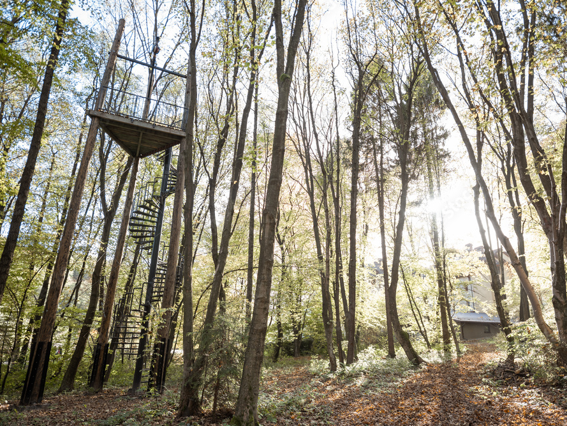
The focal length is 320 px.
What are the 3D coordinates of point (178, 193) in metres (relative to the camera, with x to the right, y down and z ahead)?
(-2.51, -0.48, 7.79)

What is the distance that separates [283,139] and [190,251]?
2.55 m

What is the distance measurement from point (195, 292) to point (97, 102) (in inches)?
383

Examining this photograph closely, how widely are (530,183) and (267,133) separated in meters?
9.59

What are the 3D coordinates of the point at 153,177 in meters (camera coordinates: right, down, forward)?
(-5.58, -1.54, 13.91)

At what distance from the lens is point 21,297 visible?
1013 centimetres

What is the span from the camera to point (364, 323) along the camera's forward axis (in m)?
17.7

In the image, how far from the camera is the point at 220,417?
5201 mm

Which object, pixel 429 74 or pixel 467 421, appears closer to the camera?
pixel 467 421

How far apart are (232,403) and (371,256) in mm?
15374

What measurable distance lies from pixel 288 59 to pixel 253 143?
19.3 feet

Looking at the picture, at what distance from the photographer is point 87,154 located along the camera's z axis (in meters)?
7.64

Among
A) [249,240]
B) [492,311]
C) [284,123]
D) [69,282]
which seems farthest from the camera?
[69,282]

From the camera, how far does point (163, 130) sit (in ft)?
27.2

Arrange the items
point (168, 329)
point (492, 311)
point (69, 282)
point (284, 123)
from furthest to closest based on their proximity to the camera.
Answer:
point (69, 282) → point (492, 311) → point (168, 329) → point (284, 123)

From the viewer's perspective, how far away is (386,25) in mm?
11334

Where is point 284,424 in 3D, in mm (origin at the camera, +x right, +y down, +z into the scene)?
(25, 3514, 5360)

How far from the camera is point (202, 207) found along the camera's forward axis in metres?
15.2

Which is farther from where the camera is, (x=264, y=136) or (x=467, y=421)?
(x=264, y=136)

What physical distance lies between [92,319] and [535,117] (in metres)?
18.4

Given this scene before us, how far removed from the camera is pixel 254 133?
1149cm

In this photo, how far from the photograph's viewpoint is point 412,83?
11.3 meters

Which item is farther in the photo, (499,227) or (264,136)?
(264,136)
